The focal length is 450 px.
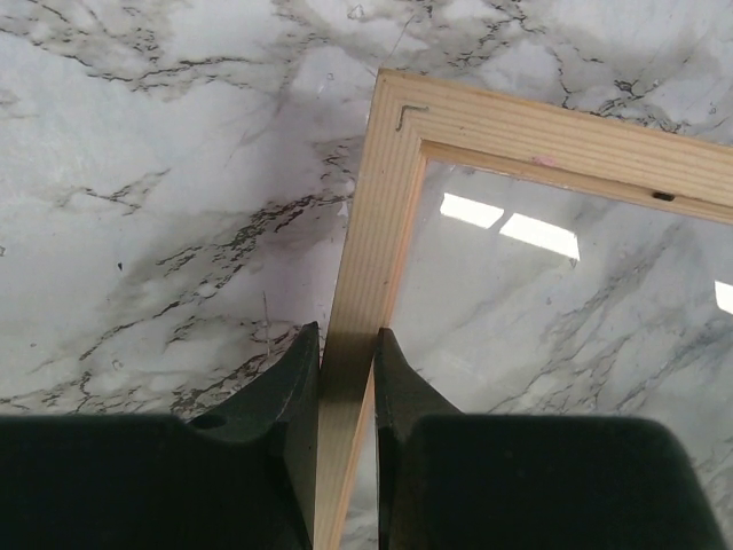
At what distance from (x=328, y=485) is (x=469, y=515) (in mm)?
135

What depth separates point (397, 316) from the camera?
0.664ft

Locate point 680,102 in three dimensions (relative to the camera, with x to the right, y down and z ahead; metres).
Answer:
(0.174, -0.100, 0.249)

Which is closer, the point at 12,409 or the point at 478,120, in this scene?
the point at 478,120

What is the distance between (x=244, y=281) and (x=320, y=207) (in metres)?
0.04

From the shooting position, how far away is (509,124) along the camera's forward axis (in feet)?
0.39

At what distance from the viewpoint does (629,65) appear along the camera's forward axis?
0.23 m

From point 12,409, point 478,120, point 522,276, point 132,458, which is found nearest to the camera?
point 132,458

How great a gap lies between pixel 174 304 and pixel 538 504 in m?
0.15

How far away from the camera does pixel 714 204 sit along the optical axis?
12.5 centimetres

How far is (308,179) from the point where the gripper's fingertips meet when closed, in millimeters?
62

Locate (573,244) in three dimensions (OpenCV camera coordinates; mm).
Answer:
(109, -19, 241)

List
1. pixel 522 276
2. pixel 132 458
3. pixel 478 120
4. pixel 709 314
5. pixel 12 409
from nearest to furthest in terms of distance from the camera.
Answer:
pixel 132 458, pixel 478 120, pixel 12 409, pixel 522 276, pixel 709 314

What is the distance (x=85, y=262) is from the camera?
14.3cm

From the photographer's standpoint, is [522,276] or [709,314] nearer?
[522,276]

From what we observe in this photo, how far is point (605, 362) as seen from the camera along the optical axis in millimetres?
282

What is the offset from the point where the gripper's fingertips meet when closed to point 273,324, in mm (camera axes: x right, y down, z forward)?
(-32, -1, 28)

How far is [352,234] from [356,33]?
0.08 meters

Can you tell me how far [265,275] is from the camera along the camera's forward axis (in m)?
0.17

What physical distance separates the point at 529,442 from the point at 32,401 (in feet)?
0.56

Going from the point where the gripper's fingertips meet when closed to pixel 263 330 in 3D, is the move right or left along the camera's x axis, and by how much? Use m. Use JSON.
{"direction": "left", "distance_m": 0.035}

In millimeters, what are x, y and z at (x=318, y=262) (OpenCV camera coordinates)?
(-20, -7, 179)

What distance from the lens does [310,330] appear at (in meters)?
0.14

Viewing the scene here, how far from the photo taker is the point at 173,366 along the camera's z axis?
0.540 ft

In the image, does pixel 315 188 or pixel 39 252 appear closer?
pixel 39 252

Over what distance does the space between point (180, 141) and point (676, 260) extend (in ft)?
0.98

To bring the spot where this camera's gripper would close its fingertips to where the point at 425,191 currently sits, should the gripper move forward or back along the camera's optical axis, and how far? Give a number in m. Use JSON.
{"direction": "forward", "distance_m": 0.043}
